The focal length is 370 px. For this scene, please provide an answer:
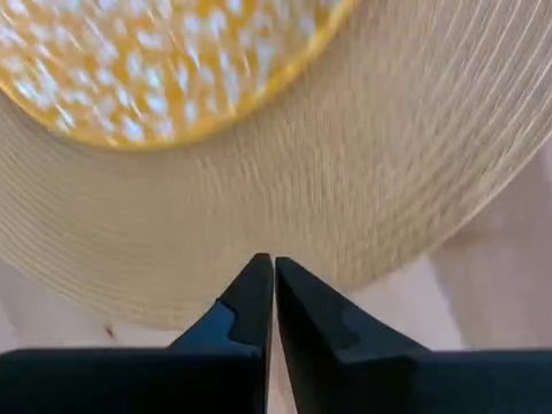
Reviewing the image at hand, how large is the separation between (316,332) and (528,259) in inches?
4.22

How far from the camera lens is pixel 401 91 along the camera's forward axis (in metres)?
0.138

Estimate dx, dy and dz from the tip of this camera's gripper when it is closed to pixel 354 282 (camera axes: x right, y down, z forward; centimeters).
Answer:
(3.2, 1.2, 4.9)

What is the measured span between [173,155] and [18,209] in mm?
118

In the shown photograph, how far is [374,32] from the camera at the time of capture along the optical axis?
13.6cm

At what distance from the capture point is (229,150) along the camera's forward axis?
16.3 cm

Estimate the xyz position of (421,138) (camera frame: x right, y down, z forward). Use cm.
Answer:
(5.2, -2.4, 13.9)

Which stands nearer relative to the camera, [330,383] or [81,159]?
[330,383]

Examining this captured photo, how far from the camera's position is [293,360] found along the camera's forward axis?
0.082m

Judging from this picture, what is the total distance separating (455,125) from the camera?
0.135 m

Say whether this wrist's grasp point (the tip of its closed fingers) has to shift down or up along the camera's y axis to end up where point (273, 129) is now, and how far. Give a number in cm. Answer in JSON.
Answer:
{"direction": "up", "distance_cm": 5.1}

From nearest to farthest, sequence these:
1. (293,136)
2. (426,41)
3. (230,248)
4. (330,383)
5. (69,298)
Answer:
1. (330,383)
2. (426,41)
3. (293,136)
4. (230,248)
5. (69,298)

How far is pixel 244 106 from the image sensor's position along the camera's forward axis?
137 mm

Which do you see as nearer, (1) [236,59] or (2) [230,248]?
(1) [236,59]

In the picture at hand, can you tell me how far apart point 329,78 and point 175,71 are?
0.063 m

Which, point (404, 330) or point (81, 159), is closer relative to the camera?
point (404, 330)

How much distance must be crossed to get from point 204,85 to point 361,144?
0.066 metres

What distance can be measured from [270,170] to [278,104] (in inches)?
1.08

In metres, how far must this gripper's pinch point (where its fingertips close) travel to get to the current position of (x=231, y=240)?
0.067

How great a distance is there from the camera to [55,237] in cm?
20.8

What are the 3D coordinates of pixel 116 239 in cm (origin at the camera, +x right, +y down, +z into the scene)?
(-8.6, 1.8, 19.5)

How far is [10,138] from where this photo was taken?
0.202 meters

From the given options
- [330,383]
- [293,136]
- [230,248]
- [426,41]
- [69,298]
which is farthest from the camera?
[69,298]

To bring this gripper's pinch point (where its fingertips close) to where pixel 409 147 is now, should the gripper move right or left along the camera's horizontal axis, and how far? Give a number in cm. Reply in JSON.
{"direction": "right", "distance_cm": 4.8}

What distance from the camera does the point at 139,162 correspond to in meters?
0.179

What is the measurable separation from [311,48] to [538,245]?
10.3cm

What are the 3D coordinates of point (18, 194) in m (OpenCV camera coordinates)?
(-0.155, -0.007, 0.210)
